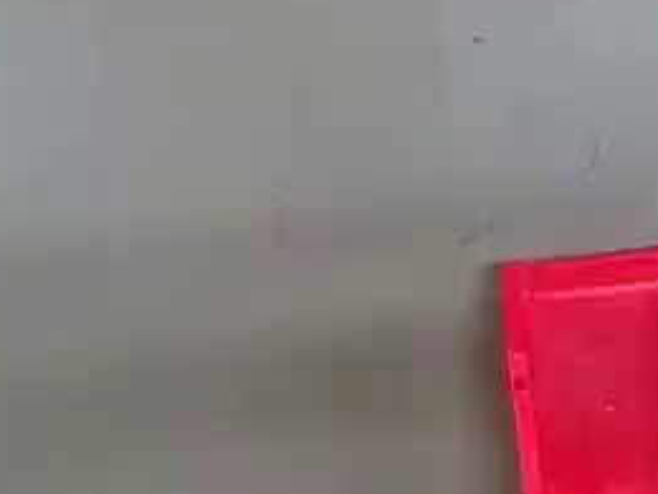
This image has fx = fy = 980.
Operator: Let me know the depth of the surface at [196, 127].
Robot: Roughly 61.3 centimetres from the viewpoint.
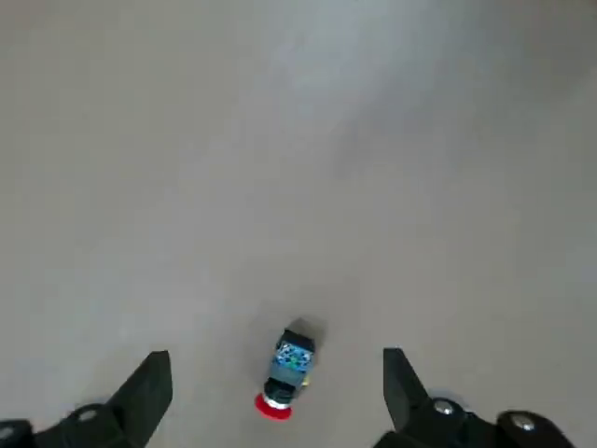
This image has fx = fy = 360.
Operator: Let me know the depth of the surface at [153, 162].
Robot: Roughly 34.5 centimetres from the viewpoint.
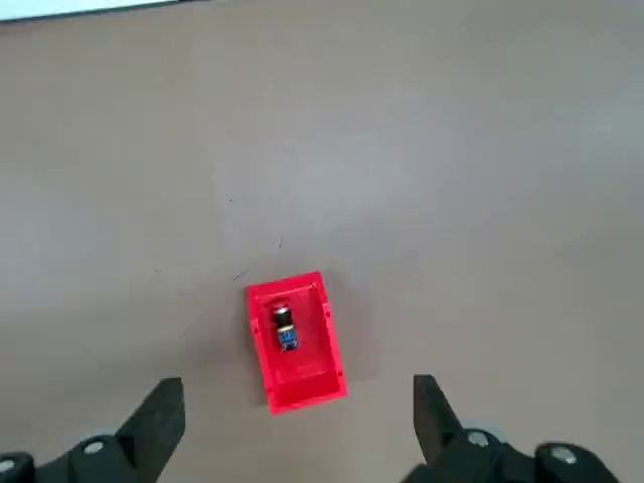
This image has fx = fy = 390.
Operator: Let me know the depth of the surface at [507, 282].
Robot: Roughly 64.6 centimetres from the viewpoint.
